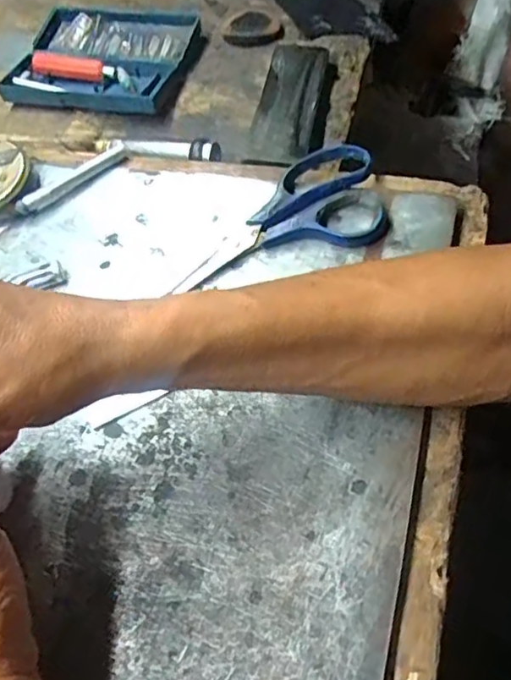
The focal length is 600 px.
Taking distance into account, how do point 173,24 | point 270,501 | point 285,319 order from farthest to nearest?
point 173,24, point 270,501, point 285,319

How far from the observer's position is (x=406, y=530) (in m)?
0.30

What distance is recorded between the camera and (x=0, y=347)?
0.22 m

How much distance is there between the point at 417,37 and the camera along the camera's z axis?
88.0cm

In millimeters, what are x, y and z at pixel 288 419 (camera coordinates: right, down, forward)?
(19, 46, 348)

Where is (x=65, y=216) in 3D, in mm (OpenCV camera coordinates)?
(-142, -92, 451)

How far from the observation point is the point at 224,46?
1.871ft

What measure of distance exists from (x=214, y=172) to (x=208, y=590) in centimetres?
28.9

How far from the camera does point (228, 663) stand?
0.964ft

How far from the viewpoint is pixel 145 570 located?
32.0 cm

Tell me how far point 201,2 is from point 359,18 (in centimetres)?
16.4

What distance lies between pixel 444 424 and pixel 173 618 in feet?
0.58

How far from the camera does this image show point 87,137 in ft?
1.72

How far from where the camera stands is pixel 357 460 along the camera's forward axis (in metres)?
0.33

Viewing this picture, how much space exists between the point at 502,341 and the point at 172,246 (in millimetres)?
231

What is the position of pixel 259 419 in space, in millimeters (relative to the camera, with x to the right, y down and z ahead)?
(2, 46, 351)

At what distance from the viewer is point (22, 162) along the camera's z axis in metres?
0.45

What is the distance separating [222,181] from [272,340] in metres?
0.21

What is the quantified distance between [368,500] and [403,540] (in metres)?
0.03

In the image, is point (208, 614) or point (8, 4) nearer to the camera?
point (208, 614)

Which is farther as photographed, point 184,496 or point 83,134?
point 83,134

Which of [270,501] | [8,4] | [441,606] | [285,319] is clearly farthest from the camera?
[8,4]

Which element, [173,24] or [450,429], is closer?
[450,429]
